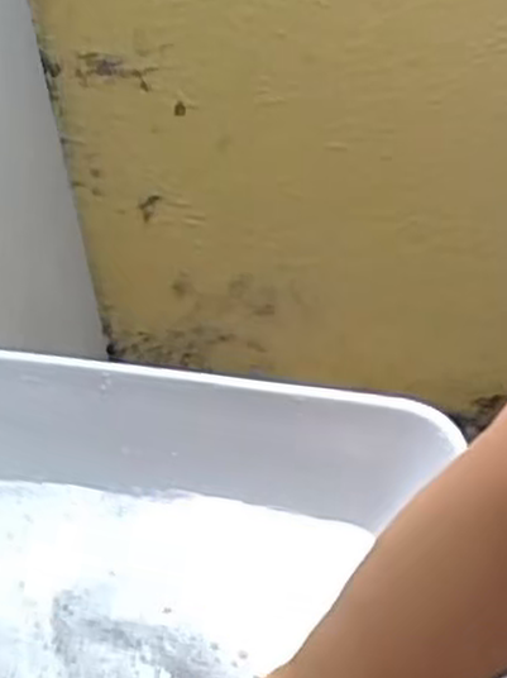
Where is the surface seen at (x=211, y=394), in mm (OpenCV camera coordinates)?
(-26, 32, 575)

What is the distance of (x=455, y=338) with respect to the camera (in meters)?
1.12

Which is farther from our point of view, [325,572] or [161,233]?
[161,233]

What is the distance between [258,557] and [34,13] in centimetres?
53.6

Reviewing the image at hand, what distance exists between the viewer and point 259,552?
60.2cm

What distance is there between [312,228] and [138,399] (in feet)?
1.53

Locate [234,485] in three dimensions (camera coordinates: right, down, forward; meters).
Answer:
(-0.013, 0.091, 0.611)

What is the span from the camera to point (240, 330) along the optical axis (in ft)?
3.84

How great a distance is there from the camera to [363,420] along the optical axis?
0.57 metres

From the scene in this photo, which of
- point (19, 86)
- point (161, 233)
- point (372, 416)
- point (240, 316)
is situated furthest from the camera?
point (240, 316)

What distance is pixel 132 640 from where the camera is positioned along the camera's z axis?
56.9cm

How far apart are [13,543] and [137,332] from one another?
62.0 cm

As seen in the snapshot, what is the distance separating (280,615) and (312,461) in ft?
0.30

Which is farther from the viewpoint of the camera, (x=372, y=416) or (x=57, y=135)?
(x=57, y=135)

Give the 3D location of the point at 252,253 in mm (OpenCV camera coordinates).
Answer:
(-2, -94, 1050)

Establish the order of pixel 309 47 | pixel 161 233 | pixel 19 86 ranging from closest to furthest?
pixel 309 47, pixel 19 86, pixel 161 233

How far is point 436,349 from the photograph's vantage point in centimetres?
114.1

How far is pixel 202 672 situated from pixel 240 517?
9.5 cm

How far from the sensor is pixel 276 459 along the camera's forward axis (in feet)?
1.95

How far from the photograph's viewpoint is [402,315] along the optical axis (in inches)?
43.28

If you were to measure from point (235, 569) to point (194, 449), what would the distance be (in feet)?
0.25

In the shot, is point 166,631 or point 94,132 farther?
point 94,132

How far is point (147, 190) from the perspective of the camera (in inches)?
39.07
